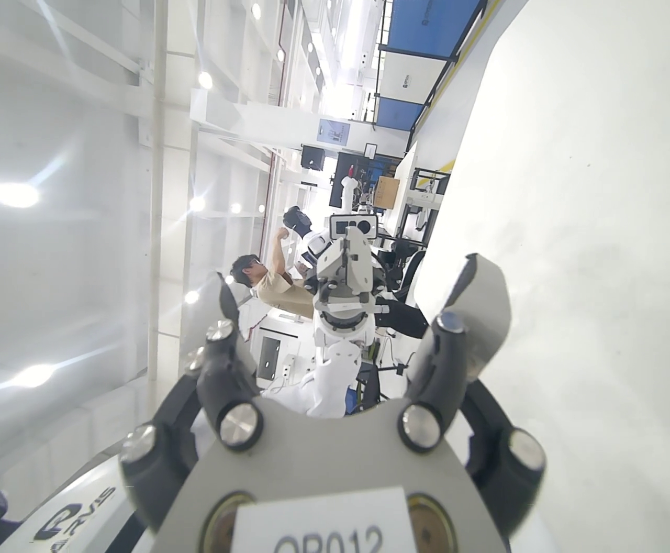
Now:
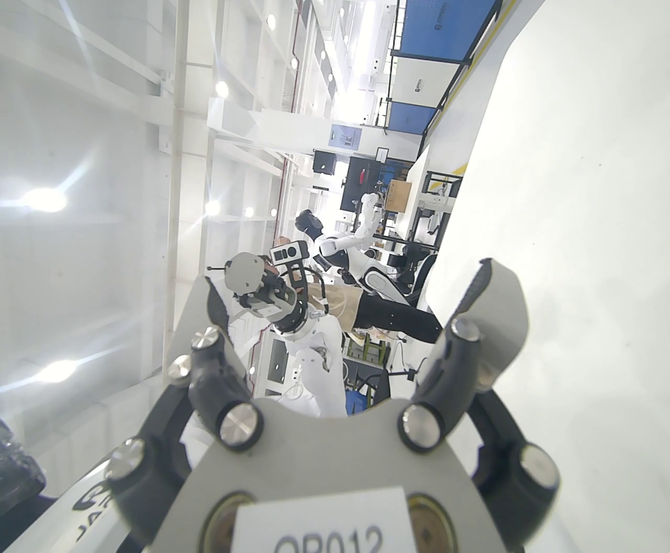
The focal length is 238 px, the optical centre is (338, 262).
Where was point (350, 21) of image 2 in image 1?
[338, 13]
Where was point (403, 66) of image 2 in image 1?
[391, 61]
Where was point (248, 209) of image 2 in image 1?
[235, 205]
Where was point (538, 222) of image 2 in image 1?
[527, 222]
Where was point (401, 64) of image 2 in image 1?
[389, 59]
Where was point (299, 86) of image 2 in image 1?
[286, 78]
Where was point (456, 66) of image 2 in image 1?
[443, 62]
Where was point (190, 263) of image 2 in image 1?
[175, 261]
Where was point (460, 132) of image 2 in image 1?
[448, 129]
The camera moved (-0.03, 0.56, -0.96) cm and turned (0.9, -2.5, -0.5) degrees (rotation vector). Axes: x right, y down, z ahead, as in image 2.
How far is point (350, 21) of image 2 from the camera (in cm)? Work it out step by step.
In image 1: (338, 13)
Lens distortion: small
Corrected for the turn = (338, 13) rotated by (-0.9, 2.5, 0.5) degrees = (350, 20)
Parallax in y = 20 − 21 = -1 px, too small to triangulate
Depth ≈ 484.1 cm
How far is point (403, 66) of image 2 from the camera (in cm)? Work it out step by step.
In image 1: (391, 61)
Lens distortion: small
Corrected for the turn = (391, 61) rotated by (-0.9, 2.5, 0.5) degrees = (403, 66)
Parallax in x = 403 − 403 = 0 px, too small to triangulate
Depth ≈ 334.4 cm
